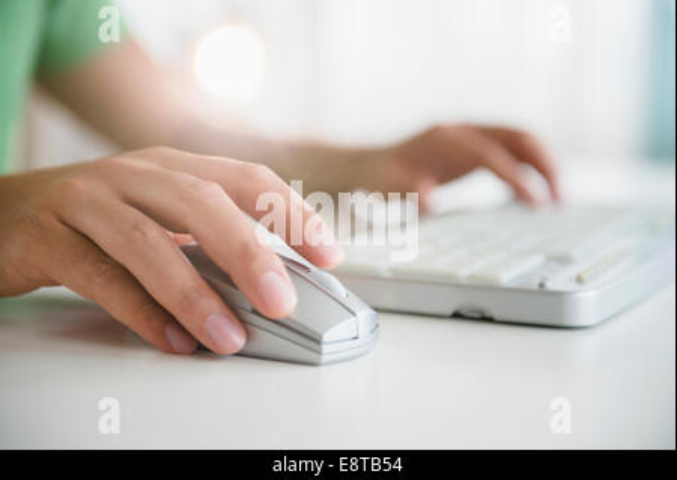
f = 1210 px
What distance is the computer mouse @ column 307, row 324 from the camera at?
49.7 centimeters or so.
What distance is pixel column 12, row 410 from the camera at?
45.4 centimeters or so.
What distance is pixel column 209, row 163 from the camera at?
53.9 centimeters or so.
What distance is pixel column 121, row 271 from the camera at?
52.6 centimeters or so.
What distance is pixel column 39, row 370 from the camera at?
49.6 centimeters or so.
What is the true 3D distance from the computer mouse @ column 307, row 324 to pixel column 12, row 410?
It's about 12.1 centimeters.
